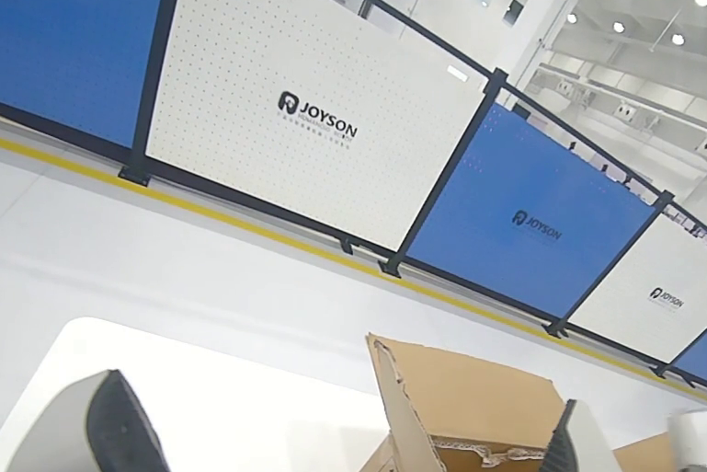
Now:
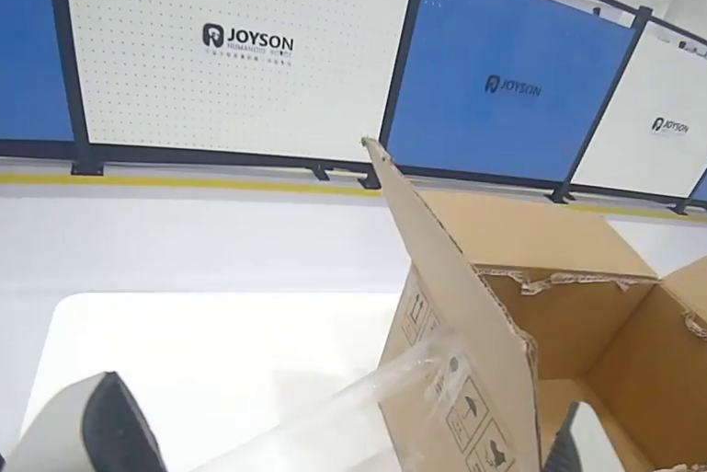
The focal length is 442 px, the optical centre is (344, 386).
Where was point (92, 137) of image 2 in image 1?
[149, 151]
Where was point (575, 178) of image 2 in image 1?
[573, 318]
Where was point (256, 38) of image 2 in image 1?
[325, 117]
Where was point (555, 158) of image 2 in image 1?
[558, 297]
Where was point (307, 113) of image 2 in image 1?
[350, 192]
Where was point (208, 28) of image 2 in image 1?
[285, 96]
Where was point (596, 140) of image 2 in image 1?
[598, 291]
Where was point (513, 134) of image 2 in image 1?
[526, 265]
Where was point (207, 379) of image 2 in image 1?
[185, 432]
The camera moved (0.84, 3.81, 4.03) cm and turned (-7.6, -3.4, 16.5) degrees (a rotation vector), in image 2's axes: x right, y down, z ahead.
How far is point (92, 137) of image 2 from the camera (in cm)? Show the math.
Same point in image 1: (149, 151)
Lens distortion: too large to triangulate
Estimated depth ≈ 197.5 cm
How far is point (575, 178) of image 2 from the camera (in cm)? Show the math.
Same point in image 1: (573, 318)
Lens distortion: small
With the camera's turn undone = (573, 318) rotated by (7.6, 3.4, -16.5) degrees = (577, 182)
Parallax in y = 182 - 178 = 4 px, too small to triangulate
Estimated depth ≈ 285.6 cm
